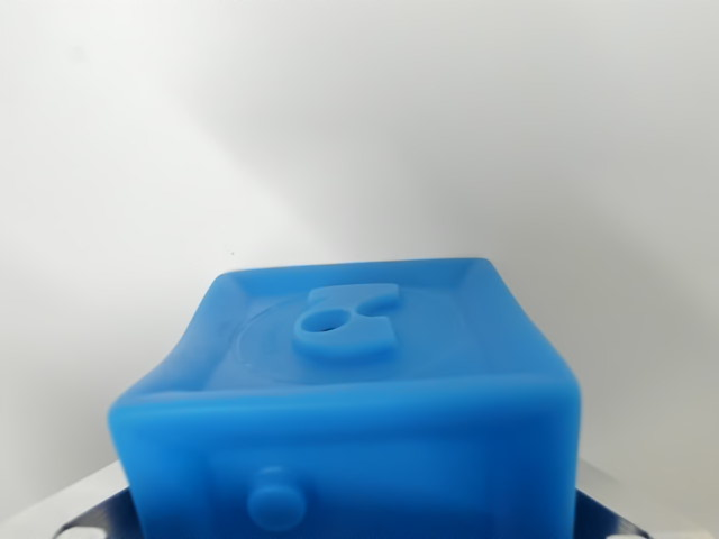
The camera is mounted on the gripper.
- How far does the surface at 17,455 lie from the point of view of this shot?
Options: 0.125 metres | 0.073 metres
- 0.125 metres
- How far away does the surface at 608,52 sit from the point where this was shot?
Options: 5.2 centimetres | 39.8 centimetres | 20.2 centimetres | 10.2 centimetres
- 10.2 centimetres
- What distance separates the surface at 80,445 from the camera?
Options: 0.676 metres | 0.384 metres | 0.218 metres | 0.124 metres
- 0.124 metres
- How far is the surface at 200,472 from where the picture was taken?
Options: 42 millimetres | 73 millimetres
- 73 millimetres
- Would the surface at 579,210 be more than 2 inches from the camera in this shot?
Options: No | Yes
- Yes
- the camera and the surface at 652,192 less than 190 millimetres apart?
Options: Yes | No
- Yes
